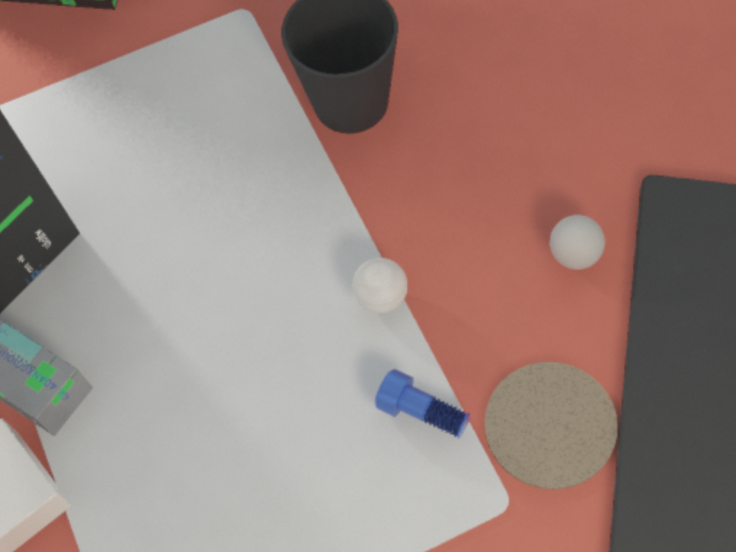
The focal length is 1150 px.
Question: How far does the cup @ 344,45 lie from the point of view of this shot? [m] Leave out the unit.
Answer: 0.913

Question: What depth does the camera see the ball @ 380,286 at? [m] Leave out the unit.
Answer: 0.810

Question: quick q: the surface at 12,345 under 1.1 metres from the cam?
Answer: Yes.

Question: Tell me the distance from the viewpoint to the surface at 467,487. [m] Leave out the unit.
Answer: 0.781

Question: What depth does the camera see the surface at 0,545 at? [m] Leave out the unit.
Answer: 0.767

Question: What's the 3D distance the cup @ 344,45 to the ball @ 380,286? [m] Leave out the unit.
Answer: 0.217

